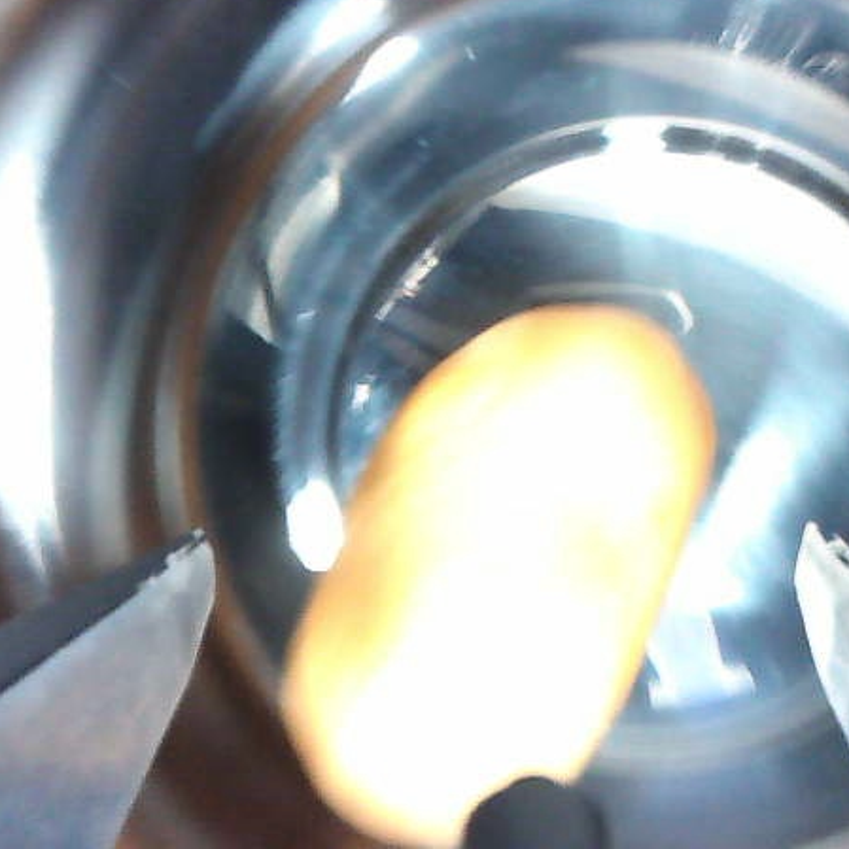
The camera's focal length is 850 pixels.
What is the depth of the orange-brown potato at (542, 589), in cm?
12.7
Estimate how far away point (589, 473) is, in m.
0.118
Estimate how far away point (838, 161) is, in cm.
18.2
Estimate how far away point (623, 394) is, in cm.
11.8
